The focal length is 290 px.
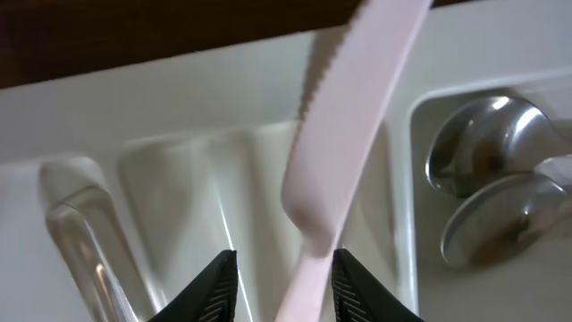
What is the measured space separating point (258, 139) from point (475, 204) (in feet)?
0.312

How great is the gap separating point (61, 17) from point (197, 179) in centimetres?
8.6

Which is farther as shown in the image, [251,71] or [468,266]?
[468,266]

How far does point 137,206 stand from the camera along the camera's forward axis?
0.439 feet

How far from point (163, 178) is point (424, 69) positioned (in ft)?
0.362

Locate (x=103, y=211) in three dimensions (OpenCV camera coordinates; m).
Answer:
(-0.087, 0.024, 0.136)

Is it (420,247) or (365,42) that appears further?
(420,247)

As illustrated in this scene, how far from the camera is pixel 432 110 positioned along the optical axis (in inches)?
4.46

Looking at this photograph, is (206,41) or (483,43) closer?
(483,43)

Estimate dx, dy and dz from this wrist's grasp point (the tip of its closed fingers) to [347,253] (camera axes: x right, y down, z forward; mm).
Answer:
(19, -6, -9)

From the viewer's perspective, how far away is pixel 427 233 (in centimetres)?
12.8

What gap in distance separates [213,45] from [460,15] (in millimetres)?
88

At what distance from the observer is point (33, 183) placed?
0.414ft

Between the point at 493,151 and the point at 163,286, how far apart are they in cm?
16.5

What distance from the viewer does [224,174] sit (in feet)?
0.426

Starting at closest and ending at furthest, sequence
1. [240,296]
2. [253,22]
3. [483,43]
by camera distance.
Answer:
[483,43] < [253,22] < [240,296]

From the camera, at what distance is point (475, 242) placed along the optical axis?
12.5 centimetres

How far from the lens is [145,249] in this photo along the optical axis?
0.464 ft

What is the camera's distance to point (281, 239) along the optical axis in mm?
140

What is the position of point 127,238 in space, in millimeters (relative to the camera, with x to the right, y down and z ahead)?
(-78, 37, 140)

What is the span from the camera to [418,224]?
12.7cm

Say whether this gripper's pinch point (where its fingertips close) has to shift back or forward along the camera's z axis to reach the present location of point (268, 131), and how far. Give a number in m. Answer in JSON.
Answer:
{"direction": "forward", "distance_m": 0.030}

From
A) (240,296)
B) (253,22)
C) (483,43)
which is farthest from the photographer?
(240,296)

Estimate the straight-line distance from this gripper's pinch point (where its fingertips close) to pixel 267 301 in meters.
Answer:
0.068

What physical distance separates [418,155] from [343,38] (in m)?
0.065

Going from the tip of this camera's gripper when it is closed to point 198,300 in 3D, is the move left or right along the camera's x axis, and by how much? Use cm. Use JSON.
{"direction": "left", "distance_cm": 1.8}

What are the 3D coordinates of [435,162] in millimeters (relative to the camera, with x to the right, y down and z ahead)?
(61, 0, 119)
